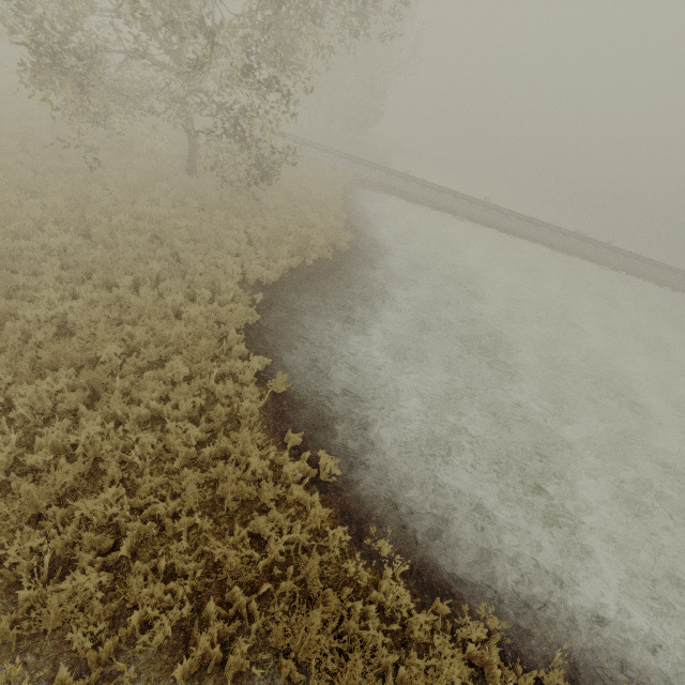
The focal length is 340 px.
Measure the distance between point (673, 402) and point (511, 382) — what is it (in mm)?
7980

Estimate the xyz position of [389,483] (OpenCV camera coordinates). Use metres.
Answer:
(0.92, 2.79, 6.80)

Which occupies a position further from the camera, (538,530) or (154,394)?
(538,530)

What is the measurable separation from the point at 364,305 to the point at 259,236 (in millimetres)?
4889

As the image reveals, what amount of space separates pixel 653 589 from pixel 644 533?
142 centimetres

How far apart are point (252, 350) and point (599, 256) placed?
100 ft

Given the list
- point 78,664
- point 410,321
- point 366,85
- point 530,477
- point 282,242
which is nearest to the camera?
point 78,664

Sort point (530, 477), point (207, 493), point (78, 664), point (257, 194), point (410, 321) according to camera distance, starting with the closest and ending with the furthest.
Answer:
point (78, 664) → point (207, 493) → point (530, 477) → point (410, 321) → point (257, 194)

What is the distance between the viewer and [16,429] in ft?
18.1

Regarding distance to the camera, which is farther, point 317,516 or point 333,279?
point 333,279

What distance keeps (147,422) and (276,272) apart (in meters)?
6.76

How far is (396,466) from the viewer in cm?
718

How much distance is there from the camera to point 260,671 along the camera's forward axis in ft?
13.2

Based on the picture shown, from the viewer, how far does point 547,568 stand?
6.45 metres

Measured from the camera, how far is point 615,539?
753cm

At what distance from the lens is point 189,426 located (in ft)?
20.1

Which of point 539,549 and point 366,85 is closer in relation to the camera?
point 539,549

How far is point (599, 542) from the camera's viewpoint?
735 cm

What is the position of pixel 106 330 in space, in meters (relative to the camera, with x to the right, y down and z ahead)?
(-4.79, -0.25, 6.95)

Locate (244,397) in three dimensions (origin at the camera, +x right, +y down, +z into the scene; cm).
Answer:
(-203, 114, 709)

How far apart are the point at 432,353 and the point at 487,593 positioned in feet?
21.3

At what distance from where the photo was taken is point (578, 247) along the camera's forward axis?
26375 millimetres
